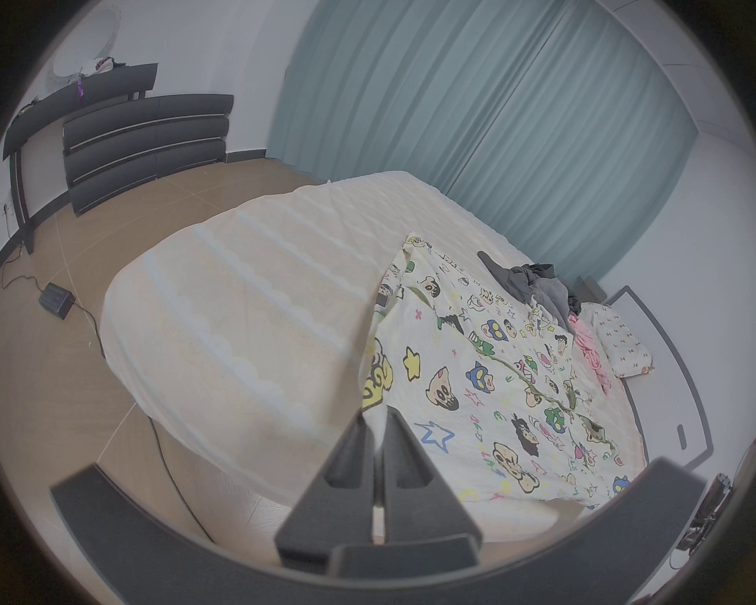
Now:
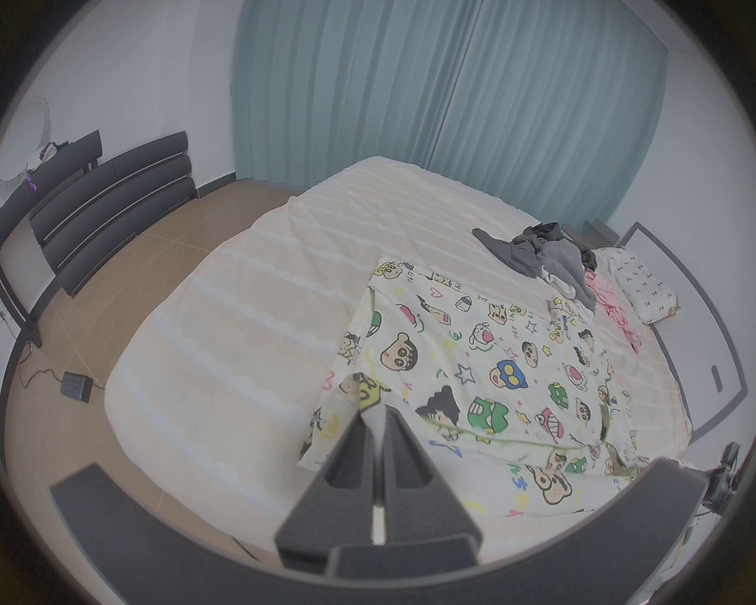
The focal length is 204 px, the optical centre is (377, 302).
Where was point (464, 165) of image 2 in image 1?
[479, 201]
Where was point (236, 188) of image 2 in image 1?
[262, 164]
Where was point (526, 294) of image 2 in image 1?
[515, 312]
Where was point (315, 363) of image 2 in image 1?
[345, 300]
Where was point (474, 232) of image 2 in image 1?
[479, 253]
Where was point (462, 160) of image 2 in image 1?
[478, 196]
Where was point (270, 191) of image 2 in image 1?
[294, 177]
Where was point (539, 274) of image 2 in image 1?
[528, 301]
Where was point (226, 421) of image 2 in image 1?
[255, 323]
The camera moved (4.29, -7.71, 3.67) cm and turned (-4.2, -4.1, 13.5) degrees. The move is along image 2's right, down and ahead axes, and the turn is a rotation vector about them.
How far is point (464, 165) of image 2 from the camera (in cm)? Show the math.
Match in image 1: (479, 201)
Lens distortion: too large to triangulate
Estimated depth ≈ 120.9 cm
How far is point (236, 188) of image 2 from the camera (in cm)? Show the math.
Match in image 1: (262, 164)
Lens distortion: too large to triangulate
Estimated depth ≈ 144.8 cm
